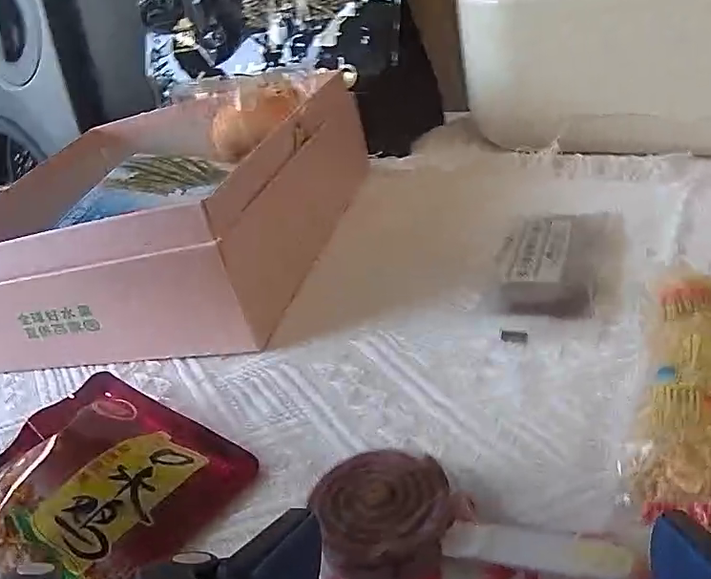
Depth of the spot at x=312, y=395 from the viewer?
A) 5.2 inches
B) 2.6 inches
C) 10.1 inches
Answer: C
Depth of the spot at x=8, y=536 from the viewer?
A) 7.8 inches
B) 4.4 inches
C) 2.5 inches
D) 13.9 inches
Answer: A
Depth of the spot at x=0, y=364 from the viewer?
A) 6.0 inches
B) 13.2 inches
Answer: B
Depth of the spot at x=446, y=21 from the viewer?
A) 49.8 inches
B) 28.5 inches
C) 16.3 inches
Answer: B
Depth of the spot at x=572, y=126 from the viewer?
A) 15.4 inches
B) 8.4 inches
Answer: A
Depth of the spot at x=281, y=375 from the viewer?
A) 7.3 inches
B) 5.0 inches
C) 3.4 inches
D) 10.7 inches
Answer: D
